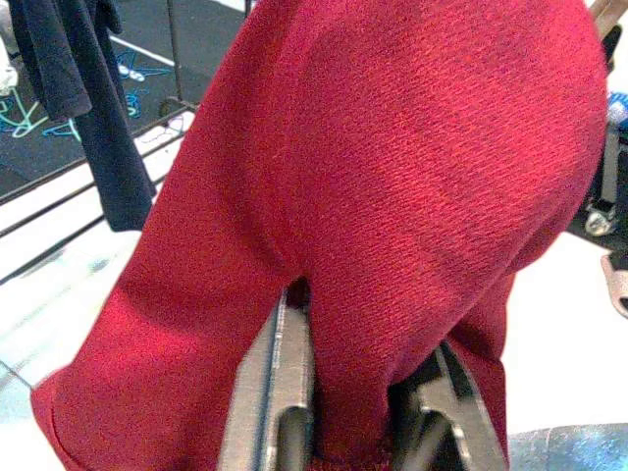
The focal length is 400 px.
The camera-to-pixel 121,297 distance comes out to 0.123 metres.
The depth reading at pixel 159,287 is 0.116 metres.
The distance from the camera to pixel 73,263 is 0.905 metres.
